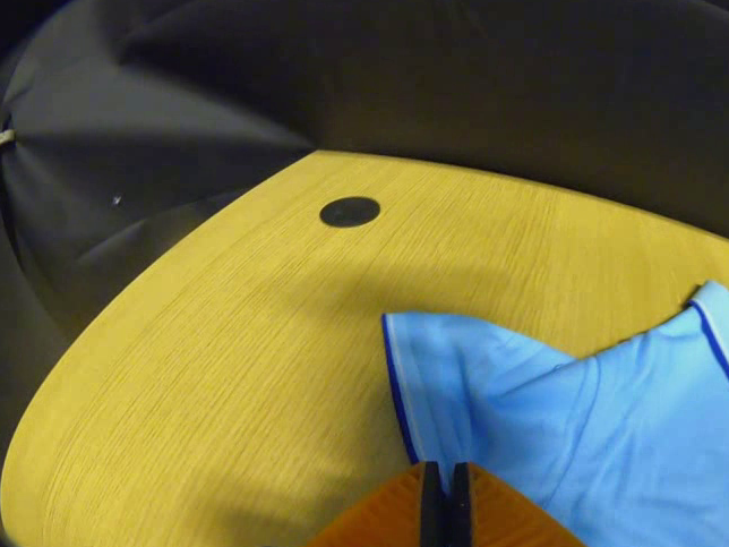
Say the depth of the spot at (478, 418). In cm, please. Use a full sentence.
Seen from the camera, the spot at (478, 418) lies at a depth of 15.4 centimeters.

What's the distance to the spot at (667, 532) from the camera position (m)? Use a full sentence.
The spot at (667, 532) has a depth from the camera of 0.082 meters.

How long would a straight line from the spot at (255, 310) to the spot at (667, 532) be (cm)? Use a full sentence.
The spot at (255, 310) and the spot at (667, 532) sit about 28.5 centimeters from each other.

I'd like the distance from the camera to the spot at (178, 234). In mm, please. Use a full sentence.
The camera sees the spot at (178, 234) at a depth of 463 millimeters.

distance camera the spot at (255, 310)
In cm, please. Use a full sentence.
From where the picture was taken, the spot at (255, 310) is about 23.5 centimeters away.

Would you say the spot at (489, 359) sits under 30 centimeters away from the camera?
yes

